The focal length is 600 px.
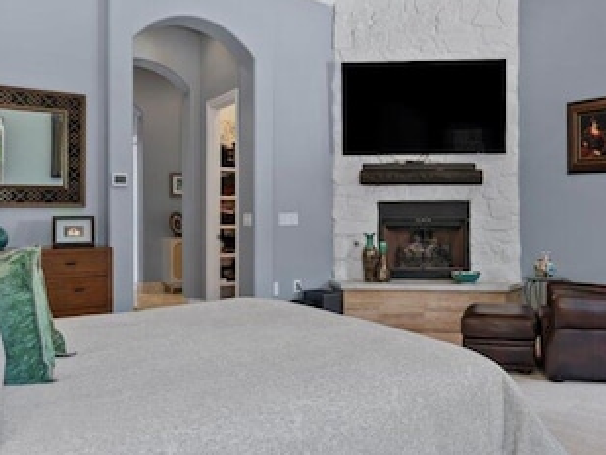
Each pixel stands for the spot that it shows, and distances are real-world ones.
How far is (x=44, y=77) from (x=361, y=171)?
272cm

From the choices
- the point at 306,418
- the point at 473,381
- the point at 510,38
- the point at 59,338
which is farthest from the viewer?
the point at 510,38

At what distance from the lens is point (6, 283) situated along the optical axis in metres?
1.83

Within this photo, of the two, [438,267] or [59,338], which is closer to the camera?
[59,338]

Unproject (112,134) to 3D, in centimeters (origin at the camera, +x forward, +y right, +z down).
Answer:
(474, -139, -70)

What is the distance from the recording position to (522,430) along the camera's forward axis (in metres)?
1.74

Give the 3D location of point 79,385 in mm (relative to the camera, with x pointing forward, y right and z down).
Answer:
(1699, -580, 421)

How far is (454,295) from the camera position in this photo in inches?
204

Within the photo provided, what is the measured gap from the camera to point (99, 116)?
4.78 m

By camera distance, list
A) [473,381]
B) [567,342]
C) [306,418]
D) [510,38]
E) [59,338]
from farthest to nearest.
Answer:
[510,38] → [567,342] → [59,338] → [473,381] → [306,418]

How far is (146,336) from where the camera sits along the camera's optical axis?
2.29m

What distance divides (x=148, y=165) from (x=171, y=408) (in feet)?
25.8

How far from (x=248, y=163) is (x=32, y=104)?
71.8 inches

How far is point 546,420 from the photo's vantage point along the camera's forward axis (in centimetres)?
301

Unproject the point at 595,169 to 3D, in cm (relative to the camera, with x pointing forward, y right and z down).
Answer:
(476, 248, -49)

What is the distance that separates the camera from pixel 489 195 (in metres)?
5.53

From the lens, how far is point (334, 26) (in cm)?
594

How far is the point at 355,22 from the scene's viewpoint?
5855mm

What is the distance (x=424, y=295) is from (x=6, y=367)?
157 inches

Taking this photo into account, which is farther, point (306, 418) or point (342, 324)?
point (342, 324)

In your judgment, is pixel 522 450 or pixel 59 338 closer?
pixel 522 450

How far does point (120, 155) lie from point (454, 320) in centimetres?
305

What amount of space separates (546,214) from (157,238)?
227 inches
